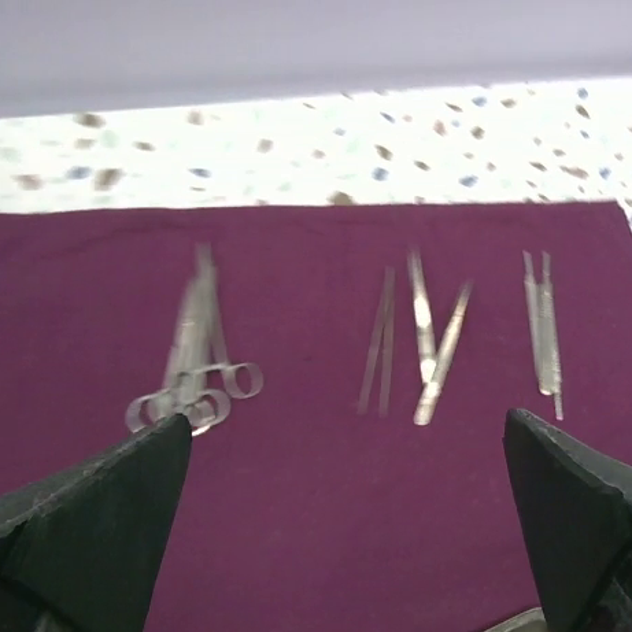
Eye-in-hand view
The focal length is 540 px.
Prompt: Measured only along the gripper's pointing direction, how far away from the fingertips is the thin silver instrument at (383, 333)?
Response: 8.7 inches.

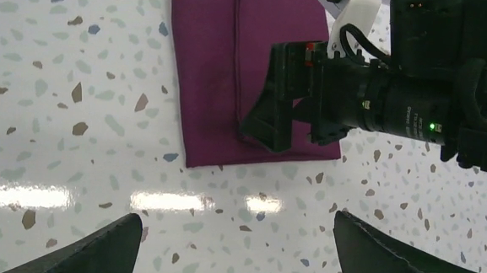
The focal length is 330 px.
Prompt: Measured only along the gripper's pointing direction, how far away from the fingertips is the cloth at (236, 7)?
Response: 16.1 inches.

